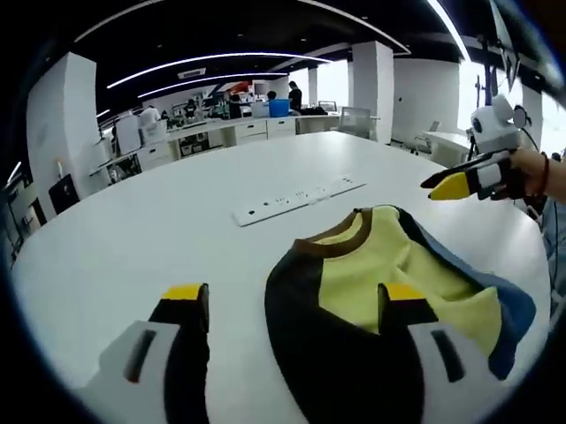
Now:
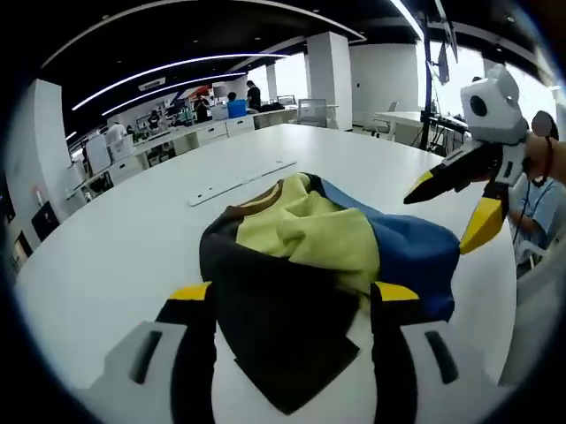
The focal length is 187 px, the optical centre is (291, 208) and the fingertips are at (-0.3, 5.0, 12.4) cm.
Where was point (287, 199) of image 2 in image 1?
[381, 242]
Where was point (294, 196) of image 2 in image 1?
[391, 241]
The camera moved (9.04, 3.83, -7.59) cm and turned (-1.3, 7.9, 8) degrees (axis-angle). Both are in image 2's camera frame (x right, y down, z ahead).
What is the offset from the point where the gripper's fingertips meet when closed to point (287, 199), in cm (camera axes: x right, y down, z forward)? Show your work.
Match in image 1: (381, 242)
Lens distortion: too large to triangulate
Depth ≈ 30.6 cm
Right of the camera = (x − centre x) × depth / focal length = (287 − 291) × 30.6 / 187 = -0.7 cm
Down from the camera = (y − centre y) × depth / focal length = (199 − 208) × 30.6 / 187 = -1.5 cm
From the fingertips = (right, down, depth) − fingertips = (-0.7, -1.5, 30.6) − (-0.3, 5.0, 12.4) = (-0.4, -6.5, 18.2) cm
Between the fingers? no
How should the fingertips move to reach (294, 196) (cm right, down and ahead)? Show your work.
Match in image 1: (391, 241)
Lens distortion: too large to triangulate
Depth ≈ 30.0 cm
Right of the camera = (x − centre x) × depth / focal length = (294 − 291) × 30.0 / 187 = 0.5 cm
Down from the camera = (y − centre y) × depth / focal length = (196 − 208) × 30.0 / 187 = -1.9 cm
From the fingertips = (right, down, depth) − fingertips = (0.5, -1.9, 30.0) − (-0.3, 5.0, 12.4) = (0.8, -6.9, 17.6) cm
Between the fingers? no
